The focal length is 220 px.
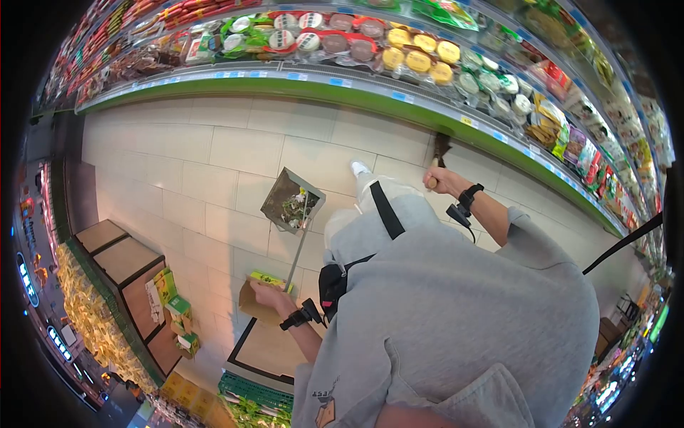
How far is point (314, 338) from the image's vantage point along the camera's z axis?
453 millimetres

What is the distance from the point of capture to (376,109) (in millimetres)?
1151

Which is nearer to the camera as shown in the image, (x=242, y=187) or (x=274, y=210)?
(x=274, y=210)

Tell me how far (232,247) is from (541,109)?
222.5 cm

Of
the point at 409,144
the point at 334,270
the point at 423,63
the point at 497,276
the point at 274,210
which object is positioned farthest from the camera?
the point at 409,144

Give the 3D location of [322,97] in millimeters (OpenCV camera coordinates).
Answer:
(-144, -697, 1147)

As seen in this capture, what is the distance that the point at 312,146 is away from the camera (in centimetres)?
134.8

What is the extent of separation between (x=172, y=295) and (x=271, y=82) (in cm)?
244.2

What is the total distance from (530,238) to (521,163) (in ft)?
4.14

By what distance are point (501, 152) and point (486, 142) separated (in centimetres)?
12.8

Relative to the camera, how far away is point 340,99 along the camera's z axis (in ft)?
3.76

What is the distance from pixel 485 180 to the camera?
1.30 meters

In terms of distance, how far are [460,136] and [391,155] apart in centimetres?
46.6

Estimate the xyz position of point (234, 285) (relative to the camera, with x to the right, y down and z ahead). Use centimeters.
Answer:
(-102.1, 62.2, 174.3)

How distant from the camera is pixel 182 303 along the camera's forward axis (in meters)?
1.78

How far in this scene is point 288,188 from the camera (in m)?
1.05

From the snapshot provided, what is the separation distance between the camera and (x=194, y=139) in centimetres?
143.1

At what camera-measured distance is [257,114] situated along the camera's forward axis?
1.31 metres

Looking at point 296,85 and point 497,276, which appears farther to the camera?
point 296,85

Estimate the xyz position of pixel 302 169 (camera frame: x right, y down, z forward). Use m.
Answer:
(-0.292, -0.307, 1.401)

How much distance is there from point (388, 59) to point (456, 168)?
887 mm

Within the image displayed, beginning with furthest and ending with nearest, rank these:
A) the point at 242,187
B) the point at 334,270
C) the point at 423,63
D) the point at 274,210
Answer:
the point at 242,187 → the point at 274,210 → the point at 423,63 → the point at 334,270
